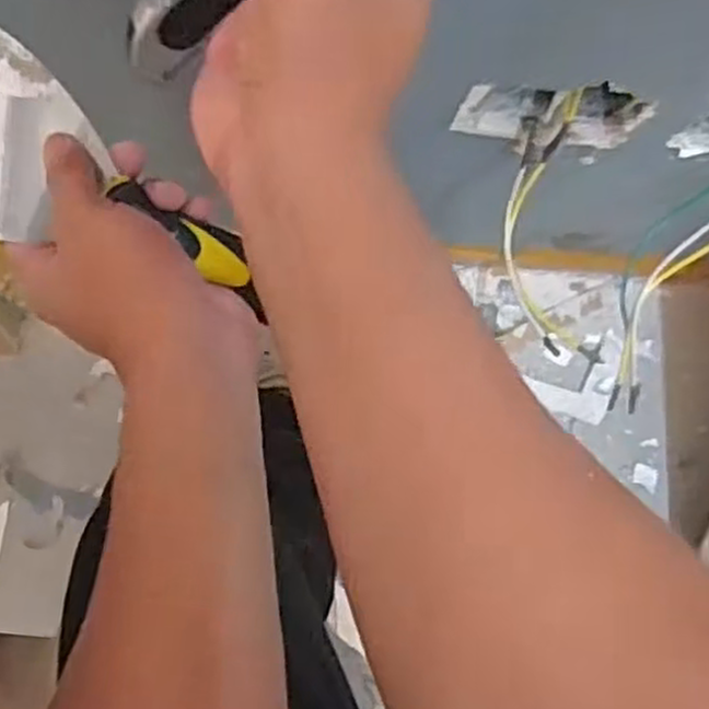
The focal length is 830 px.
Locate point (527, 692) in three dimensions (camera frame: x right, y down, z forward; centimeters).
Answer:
(4.3, 8.5, 21.4)

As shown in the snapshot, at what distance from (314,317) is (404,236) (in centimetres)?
3.8

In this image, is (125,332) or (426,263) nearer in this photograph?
(426,263)

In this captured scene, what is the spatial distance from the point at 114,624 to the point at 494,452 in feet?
0.494

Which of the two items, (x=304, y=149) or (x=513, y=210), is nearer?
(x=304, y=149)

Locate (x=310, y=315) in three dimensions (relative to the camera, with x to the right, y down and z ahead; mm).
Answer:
(-15, -12, 267)

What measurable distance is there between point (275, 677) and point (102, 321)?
154 mm

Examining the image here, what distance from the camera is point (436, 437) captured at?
9.39 inches

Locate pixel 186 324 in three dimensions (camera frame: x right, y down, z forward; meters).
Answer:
(-0.066, -0.012, 0.319)

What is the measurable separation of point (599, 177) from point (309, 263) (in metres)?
0.646

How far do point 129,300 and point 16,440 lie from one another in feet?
2.089

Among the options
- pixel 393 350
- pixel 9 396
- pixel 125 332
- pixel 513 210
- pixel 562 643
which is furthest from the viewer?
pixel 9 396

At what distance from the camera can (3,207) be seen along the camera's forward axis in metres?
0.361

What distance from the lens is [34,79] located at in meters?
0.364

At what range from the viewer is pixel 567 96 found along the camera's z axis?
57.7 centimetres

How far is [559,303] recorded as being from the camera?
0.934 metres

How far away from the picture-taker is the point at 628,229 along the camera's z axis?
33.30 inches

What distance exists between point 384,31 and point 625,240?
0.632 m

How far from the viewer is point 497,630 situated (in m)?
0.221

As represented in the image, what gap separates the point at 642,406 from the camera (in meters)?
0.920

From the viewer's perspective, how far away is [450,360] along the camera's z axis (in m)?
0.242

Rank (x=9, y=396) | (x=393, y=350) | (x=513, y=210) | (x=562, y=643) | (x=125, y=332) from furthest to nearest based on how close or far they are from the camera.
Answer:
(x=9, y=396) → (x=513, y=210) → (x=125, y=332) → (x=393, y=350) → (x=562, y=643)

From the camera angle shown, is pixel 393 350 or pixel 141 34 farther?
pixel 141 34
